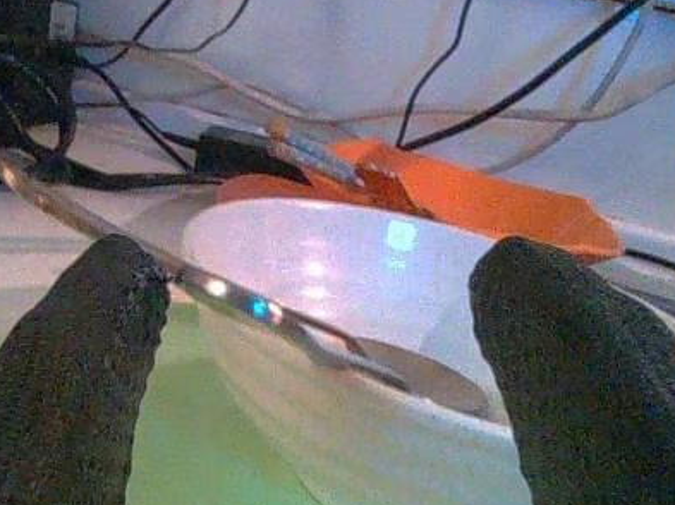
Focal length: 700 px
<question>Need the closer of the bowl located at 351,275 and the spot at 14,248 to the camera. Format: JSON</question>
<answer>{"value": "bowl located at 351,275"}</answer>
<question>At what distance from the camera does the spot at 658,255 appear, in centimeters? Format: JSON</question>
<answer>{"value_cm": 57.9}</answer>
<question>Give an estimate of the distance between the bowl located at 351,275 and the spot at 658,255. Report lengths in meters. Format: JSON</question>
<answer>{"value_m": 0.397}</answer>
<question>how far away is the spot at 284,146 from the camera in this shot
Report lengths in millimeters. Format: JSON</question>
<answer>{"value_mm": 291}</answer>
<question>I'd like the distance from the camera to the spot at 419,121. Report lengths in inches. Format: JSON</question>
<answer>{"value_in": 22.3}</answer>
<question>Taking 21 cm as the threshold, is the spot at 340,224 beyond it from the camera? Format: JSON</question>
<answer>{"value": true}</answer>
